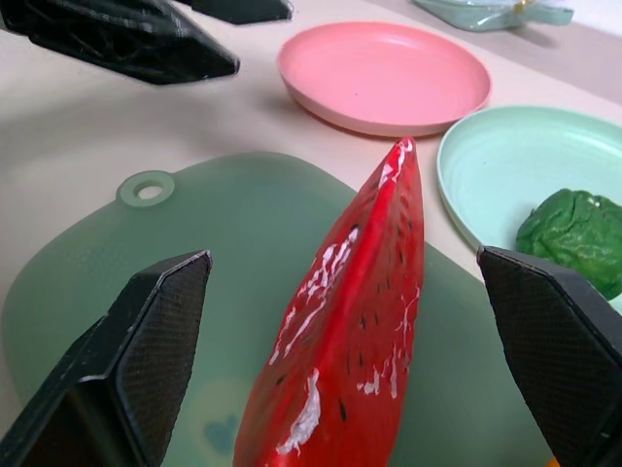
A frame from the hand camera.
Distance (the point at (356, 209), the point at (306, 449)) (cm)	11.4
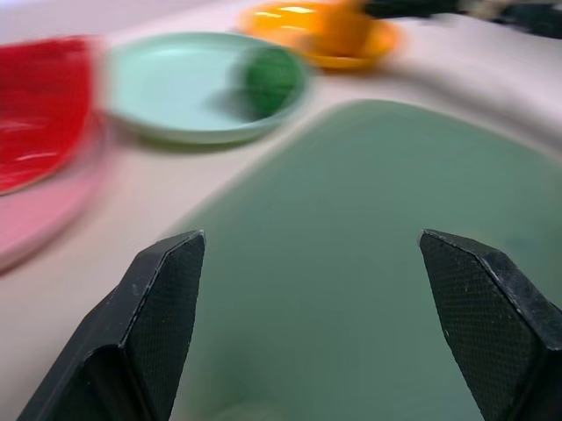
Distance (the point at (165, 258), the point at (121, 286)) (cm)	1.0
